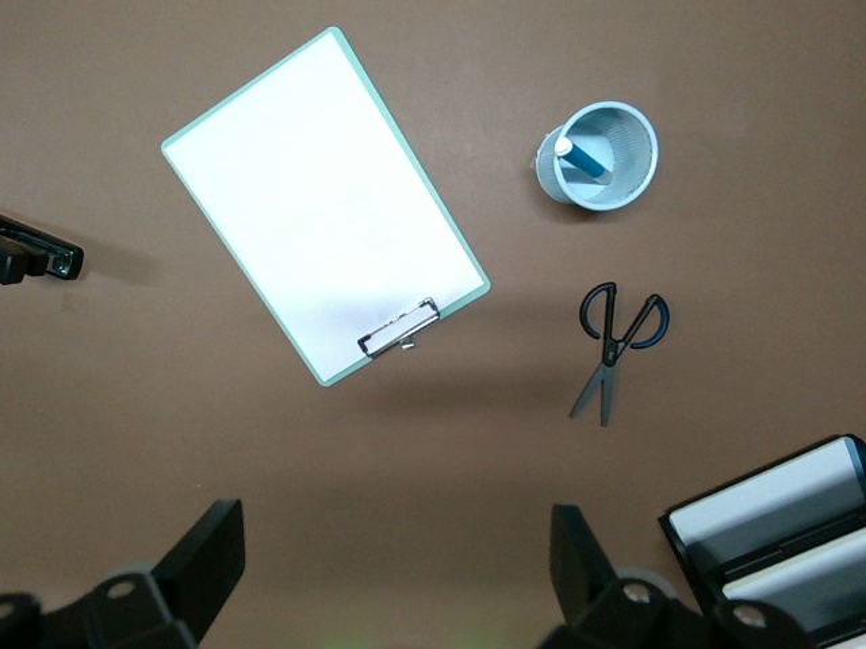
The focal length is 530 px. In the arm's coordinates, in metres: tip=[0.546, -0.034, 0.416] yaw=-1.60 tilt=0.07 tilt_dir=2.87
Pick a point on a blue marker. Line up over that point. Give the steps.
Blue marker: pixel (566, 149)
Going straight down, the gripper lands at: (428, 313)
Offset right in the image ≈ 0.122 m
Offset up in the image ≈ 0.156 m
Image right, in the arm's axes = (cos(yaw), sin(yaw)) = (cos(-1.60), sin(-1.60)) = (-0.029, -1.000)
Image up, in the arm's axes = (-sin(yaw), cos(yaw)) = (1.000, -0.029)
Move = offset right × image right + offset up × image up = 0.122 × (-0.029, -1.000) + 0.156 × (1.000, -0.029) = (0.152, -0.127) m
Target = tip + move = (0.546, -0.034) + (0.152, -0.127) = (0.698, -0.161) m
Length of the move = √(0.152² + (-0.127)²) = 0.198 m
Lined up before moving (within 0.02 m)? 0.198 ≥ 0.02, so no
